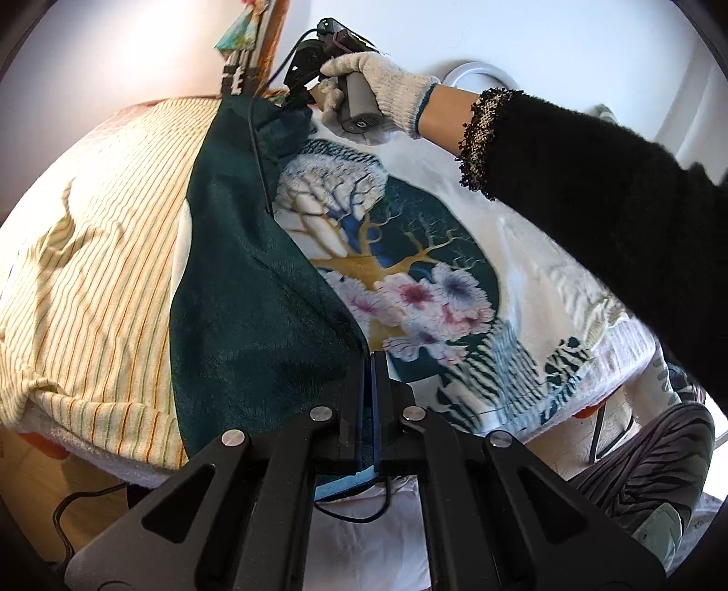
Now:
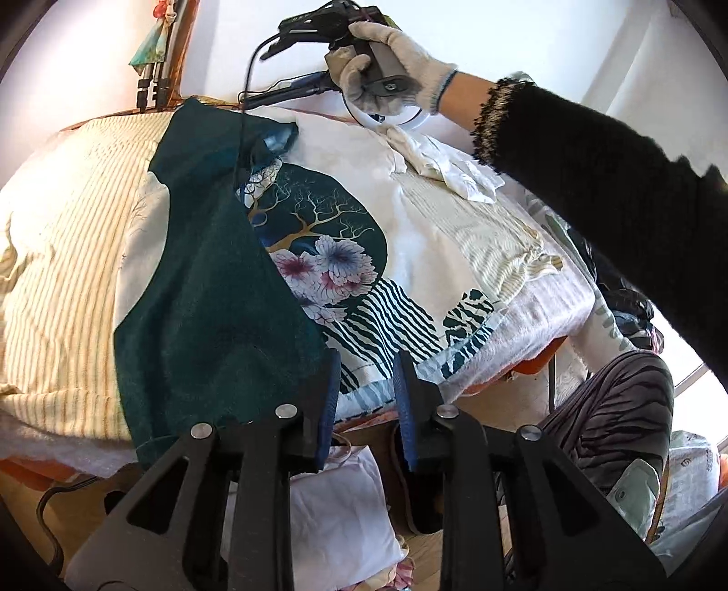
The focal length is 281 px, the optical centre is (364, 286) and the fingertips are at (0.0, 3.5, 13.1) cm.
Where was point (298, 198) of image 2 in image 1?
[411, 217]
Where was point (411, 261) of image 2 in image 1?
[517, 299]
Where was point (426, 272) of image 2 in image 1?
[529, 313]
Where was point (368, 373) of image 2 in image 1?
[491, 420]
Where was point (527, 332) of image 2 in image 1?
[604, 382]
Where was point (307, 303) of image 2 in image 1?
[430, 339]
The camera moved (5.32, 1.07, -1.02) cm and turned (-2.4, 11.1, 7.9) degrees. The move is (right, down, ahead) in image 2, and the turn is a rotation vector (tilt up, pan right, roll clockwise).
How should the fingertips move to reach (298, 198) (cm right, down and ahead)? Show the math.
Match in image 1: (411, 217)
Lens distortion: too large to triangulate
Depth ≈ 28.6 cm
Right of the camera ≈ -7.1 cm
Down from the camera ≈ -9.5 cm
Offset = (right, down, depth) - fingertips = (-7.1, -9.5, 28.6) - (0.0, 3.5, 13.1) = (-7.1, -13.0, 15.5) cm
Between the fingers? no
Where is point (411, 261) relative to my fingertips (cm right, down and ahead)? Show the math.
Match in image 1: (517, 299)
Lens distortion: too large to triangulate
Depth ≈ 28.1 cm
Right of the camera = (x - centre x) * depth / focal length = (411 - 364) * 28.1 / 281 = 4.7 cm
Down from the camera = (y - centre y) * depth / focal length = (261 - 286) * 28.1 / 281 = -2.5 cm
Offset = (right, down, depth) - fingertips = (4.7, -2.5, 28.1) - (0.0, 3.5, 13.1) = (4.7, -6.0, 15.0) cm
Between the fingers? no
